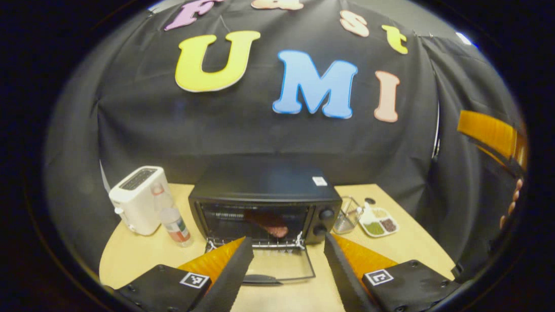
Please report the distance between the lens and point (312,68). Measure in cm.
55.2cm or so.

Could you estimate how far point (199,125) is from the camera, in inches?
Maybe 22.4in.

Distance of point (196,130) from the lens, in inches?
22.6in or so.

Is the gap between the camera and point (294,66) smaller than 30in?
yes

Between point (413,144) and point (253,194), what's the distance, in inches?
That's roughly 32.4in.

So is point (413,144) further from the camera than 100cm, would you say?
no

